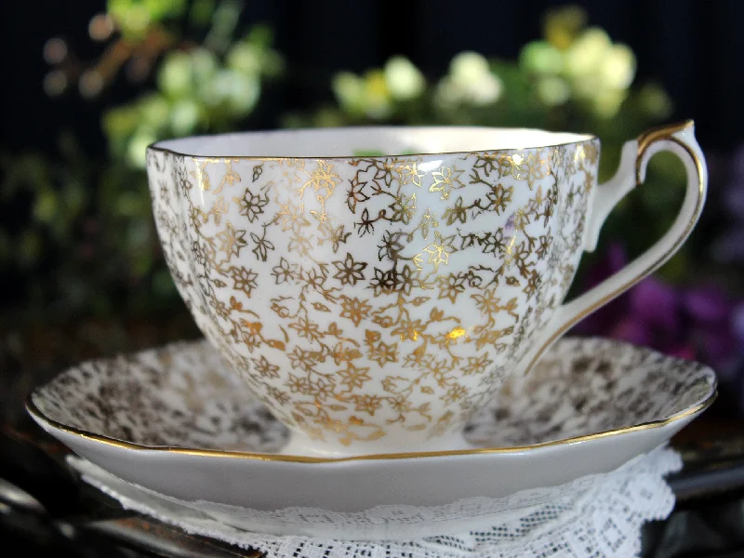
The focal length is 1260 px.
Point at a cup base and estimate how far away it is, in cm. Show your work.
Position in the image: (369, 448)
Edge pixels: (278, 452), (475, 446)
Size in pixels = sqrt((475 - 278)^2 + (452 - 446)^2) = 197 px
True size ≈ 4.2 cm
Depth = focal length * true size / size in pixels = 1260 * 4.2 / 197 = 26.9 cm
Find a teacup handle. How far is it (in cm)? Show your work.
Position in the image: (608, 202)
Edge pixels: (528, 369), (694, 126)
Size in pixels = sqrt((694 - 528)^2 + (369 - 126)^2) = 294 px
True size ≈ 6.2 cm
Depth = focal length * true size / size in pixels = 1260 * 6.2 / 294 = 26.6 cm
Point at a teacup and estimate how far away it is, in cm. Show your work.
Position in the image: (394, 266)
Edge pixels: (180, 289), (692, 224)
Size in pixels = sqrt((692 - 180)^2 + (289 - 224)^2) = 516 px
True size ≈ 9.9 cm
Depth = focal length * true size / size in pixels = 1260 * 9.9 / 516 = 24.2 cm
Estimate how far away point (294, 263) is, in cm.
23.5
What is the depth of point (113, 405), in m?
0.277
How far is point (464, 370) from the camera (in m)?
0.251
